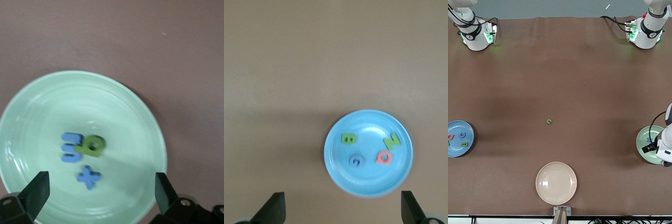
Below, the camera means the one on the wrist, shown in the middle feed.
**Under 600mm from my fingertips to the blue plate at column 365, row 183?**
Yes

